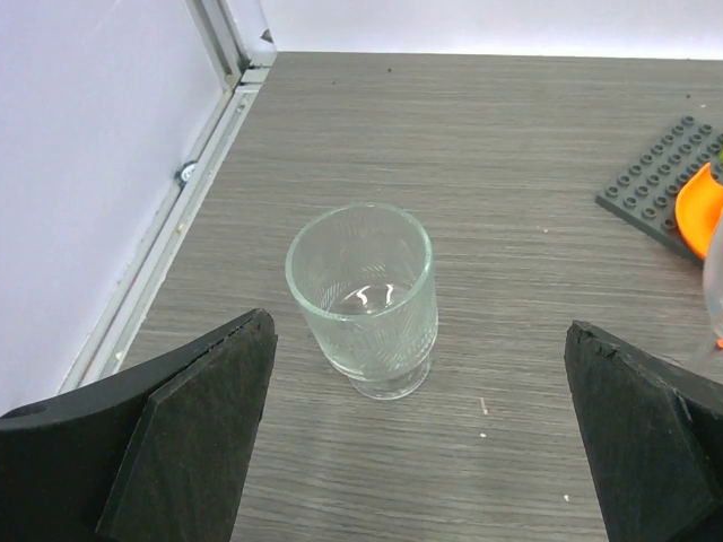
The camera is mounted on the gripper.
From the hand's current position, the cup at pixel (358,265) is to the left.
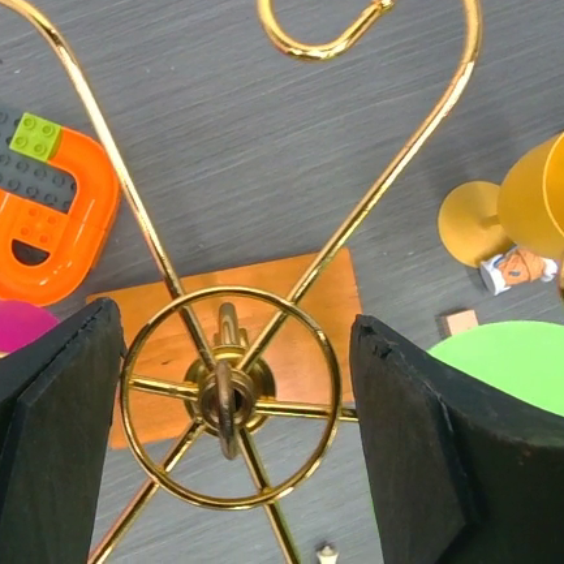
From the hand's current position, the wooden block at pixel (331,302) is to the right.
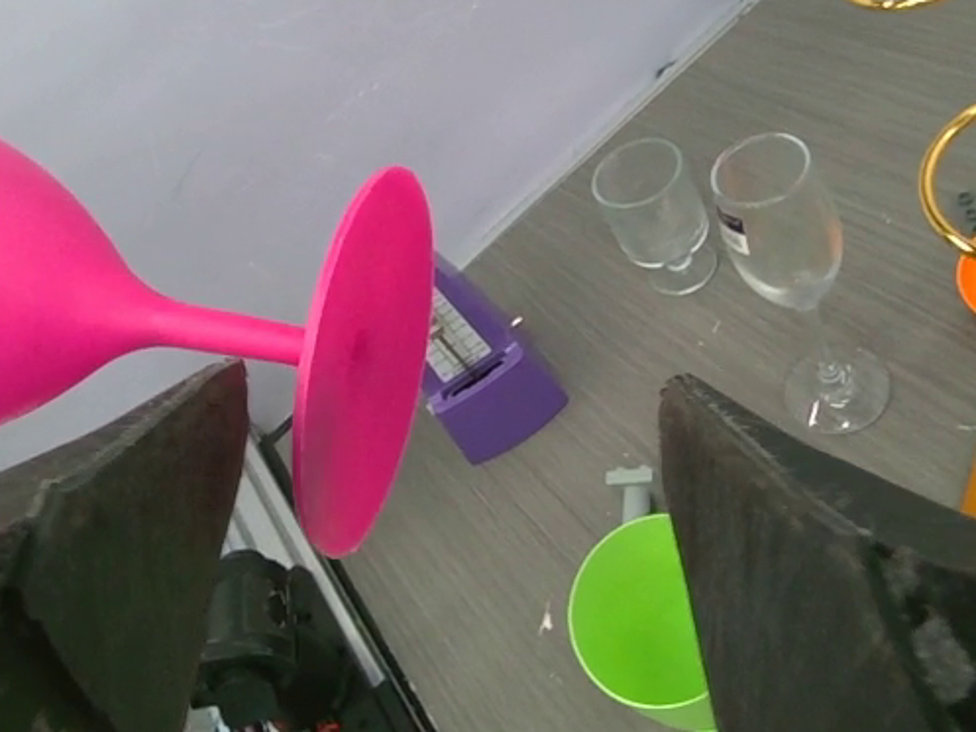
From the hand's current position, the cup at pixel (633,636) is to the right.
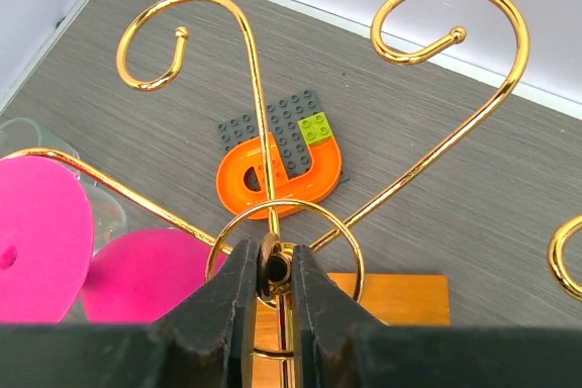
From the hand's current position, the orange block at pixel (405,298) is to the right.
